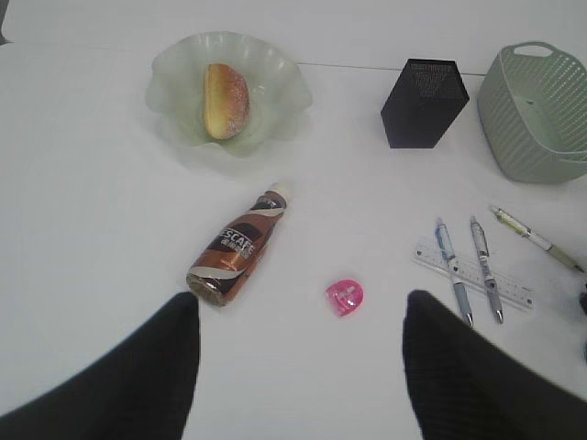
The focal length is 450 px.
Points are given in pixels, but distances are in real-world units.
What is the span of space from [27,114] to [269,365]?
1.459 feet

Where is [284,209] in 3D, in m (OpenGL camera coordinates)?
(-0.012, -0.005, -0.554)

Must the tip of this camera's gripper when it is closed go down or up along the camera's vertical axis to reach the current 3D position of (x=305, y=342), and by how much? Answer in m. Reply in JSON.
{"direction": "down", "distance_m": 0.123}

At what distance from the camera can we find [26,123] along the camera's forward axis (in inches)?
23.04

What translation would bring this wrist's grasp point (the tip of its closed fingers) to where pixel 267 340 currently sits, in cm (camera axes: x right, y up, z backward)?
(-3.2, -11.9, -38.2)

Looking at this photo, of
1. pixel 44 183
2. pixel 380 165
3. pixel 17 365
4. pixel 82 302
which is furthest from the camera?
pixel 380 165

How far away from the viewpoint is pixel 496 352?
8.8 cm

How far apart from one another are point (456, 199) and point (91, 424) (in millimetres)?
640

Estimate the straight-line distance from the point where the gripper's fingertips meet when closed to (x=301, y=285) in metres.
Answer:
0.426

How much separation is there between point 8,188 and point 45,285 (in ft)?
0.444

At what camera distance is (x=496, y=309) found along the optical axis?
0.567m

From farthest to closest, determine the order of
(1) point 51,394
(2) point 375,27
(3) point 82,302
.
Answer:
1. (2) point 375,27
2. (3) point 82,302
3. (1) point 51,394

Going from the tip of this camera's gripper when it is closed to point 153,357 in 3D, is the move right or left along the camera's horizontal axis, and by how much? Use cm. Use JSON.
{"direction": "left", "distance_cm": 2.9}

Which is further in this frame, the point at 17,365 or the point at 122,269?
the point at 122,269

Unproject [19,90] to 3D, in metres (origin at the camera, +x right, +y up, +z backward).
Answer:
(-0.367, 0.154, -0.609)

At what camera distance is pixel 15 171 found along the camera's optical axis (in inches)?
21.62

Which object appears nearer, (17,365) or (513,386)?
(513,386)

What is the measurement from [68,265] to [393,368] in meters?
0.381

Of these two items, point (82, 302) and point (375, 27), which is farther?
point (375, 27)

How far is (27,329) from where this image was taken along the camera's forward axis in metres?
0.466

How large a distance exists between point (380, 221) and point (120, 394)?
0.553 meters

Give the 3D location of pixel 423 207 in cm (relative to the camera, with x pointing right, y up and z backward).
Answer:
(18.0, -0.3, -63.0)

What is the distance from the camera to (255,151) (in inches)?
24.64

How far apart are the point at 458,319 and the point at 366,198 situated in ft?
1.730

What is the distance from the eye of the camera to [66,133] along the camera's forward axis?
0.588m

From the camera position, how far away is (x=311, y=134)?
25.98 inches

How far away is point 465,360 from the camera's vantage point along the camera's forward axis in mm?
84
